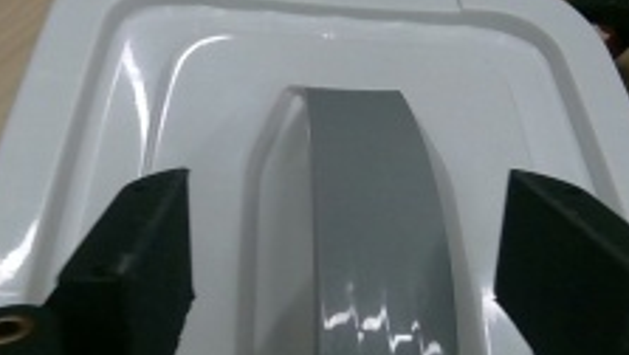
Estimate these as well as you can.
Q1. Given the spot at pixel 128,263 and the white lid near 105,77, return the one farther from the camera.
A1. the white lid near 105,77

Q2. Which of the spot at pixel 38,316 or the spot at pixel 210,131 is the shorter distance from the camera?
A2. the spot at pixel 38,316

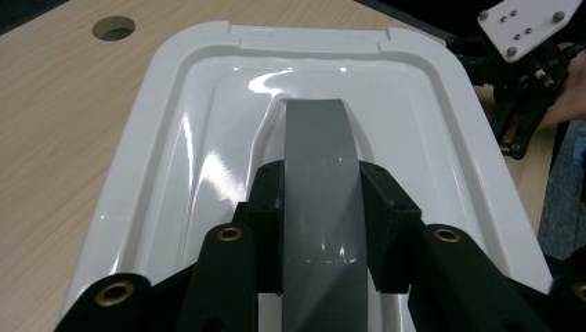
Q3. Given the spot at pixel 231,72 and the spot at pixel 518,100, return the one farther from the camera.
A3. the spot at pixel 518,100

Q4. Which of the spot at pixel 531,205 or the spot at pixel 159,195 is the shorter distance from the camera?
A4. the spot at pixel 159,195

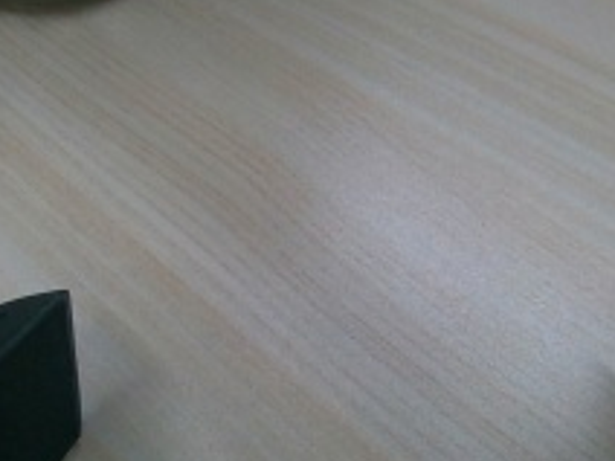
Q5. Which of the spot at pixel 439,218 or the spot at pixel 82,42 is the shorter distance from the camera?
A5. the spot at pixel 439,218

